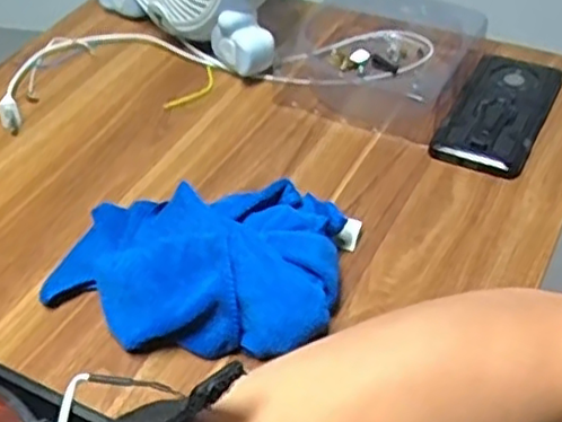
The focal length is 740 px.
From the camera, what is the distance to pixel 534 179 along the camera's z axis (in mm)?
632

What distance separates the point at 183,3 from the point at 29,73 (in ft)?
0.605

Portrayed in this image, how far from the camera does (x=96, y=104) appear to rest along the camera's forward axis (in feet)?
2.483

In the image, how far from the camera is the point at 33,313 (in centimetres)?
55.6

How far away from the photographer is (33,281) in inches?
22.80

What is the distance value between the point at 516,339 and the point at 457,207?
33.9 centimetres

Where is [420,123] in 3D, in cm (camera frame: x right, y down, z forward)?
(12.8, -8.0, 67.6)

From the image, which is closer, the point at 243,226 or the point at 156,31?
the point at 243,226

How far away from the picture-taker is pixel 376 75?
0.759 metres

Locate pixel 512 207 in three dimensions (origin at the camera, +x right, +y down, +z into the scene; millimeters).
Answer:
(191, -3, 606)

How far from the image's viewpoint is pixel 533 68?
28.81 inches

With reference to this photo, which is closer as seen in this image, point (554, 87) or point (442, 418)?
point (442, 418)

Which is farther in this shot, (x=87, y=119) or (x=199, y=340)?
(x=87, y=119)

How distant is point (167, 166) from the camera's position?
2.209ft

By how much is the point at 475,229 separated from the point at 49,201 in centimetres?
36.6

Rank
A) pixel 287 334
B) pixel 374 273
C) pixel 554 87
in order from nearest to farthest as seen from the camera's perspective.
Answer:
1. pixel 287 334
2. pixel 374 273
3. pixel 554 87

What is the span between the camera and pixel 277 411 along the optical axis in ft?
0.812

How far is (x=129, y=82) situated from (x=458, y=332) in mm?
573

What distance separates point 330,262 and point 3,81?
0.448m

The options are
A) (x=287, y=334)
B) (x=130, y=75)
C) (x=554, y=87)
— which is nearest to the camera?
(x=287, y=334)

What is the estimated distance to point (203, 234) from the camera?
20.03 inches

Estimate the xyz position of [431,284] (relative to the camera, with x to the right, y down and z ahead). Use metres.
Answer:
(0.112, 0.055, 0.546)

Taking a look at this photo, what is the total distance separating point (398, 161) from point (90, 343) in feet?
1.012
